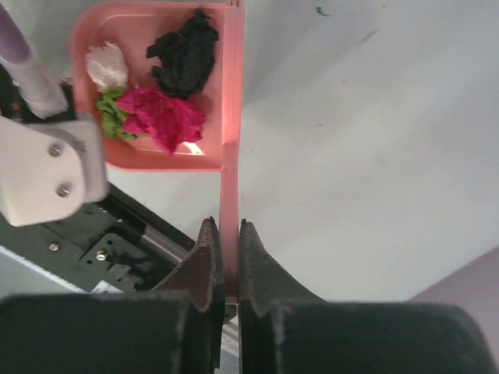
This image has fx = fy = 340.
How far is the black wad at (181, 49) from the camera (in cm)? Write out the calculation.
Physical size ≈ 4.8 cm
Edge pixels: (168, 32), (206, 82)
Size in pixels = √((206 - 168)² + (82 - 32)²) = 63 px
Distance = focal length · physical size / size in pixels = 340 · 4.8 / 63 = 25.9 cm
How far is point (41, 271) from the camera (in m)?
0.40
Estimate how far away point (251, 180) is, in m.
0.35
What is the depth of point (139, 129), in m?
0.29
